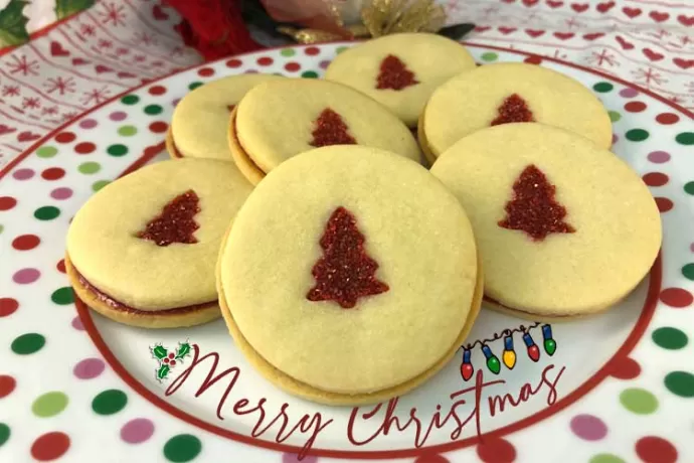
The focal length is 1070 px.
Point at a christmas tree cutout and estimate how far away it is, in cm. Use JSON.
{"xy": [344, 264], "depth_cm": 26.3}
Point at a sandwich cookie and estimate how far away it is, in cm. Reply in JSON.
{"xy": [350, 275], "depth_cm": 26.2}
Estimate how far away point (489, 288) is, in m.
0.28
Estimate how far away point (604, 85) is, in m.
0.36
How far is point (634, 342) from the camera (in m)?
0.27
